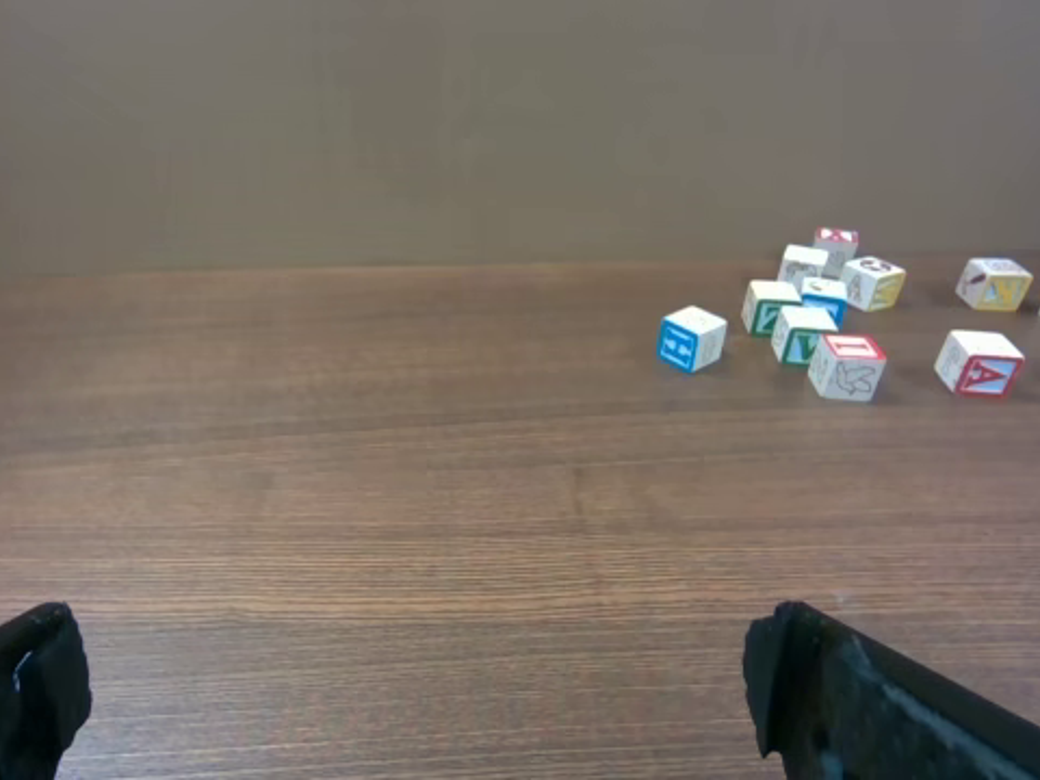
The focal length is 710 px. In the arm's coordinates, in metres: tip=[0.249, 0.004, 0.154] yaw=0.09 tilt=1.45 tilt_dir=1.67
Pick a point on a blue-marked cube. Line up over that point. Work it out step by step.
Blue-marked cube: at (694, 328)
Spot straight below the gripper: below the image
Offset right in the image: about 0.170 m
Offset up in the image: about 0.345 m
Image right, in the arm's axes = (cos(yaw), sin(yaw)) = (cos(0.09), sin(0.09)) = (0.996, 0.090)
Image up, in the arm's axes = (-sin(yaw), cos(yaw)) = (-0.090, 0.996)
Move = offset right * image right + offset up * image up = 0.170 * (0.996, 0.090) + 0.345 * (-0.090, 0.996) = (0.138, 0.359) m
Goal = tip + move = (0.249, 0.004) + (0.138, 0.359) = (0.387, 0.363) m
Length of the move = sqrt(0.138^2 + 0.359^2) = 0.385 m
Lined up before moving (within 0.02 m)? 0.385 >= 0.02, so no
